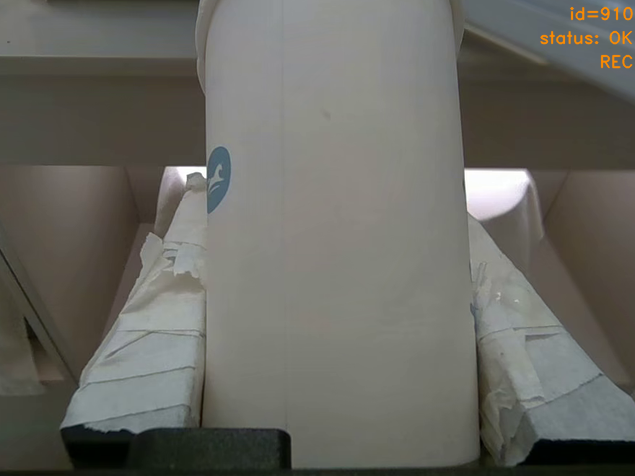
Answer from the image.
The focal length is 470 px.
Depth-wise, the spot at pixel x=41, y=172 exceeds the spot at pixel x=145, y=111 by 16.6 centimetres.
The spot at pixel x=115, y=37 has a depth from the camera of 35.6 centimetres.
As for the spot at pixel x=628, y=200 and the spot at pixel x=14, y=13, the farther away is the spot at pixel x=628, y=200.
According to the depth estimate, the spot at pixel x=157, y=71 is 33.9 centimetres from the camera.
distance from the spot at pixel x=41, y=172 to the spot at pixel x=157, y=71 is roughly 28.7 centimetres
